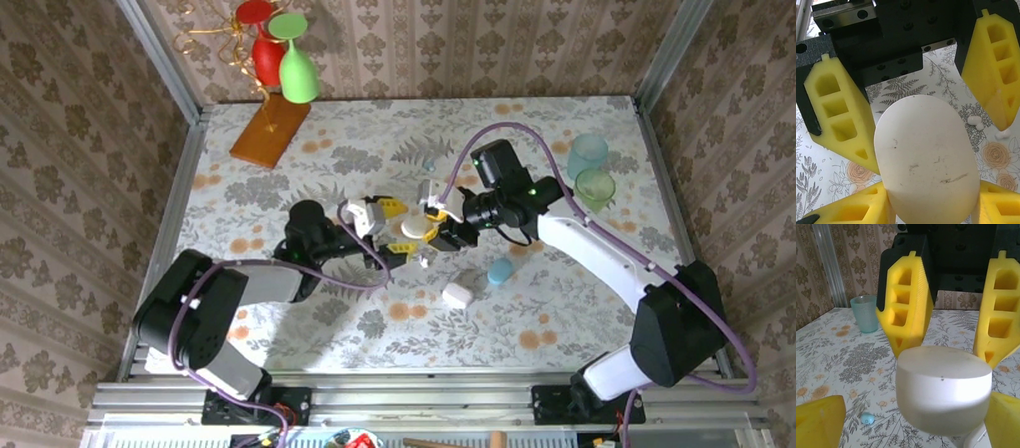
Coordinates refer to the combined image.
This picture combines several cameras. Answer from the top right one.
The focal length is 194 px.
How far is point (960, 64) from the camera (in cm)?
14.2
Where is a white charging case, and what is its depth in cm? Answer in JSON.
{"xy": [926, 168], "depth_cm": 7.9}
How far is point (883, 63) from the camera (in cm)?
13.7
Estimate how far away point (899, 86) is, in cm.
32.8
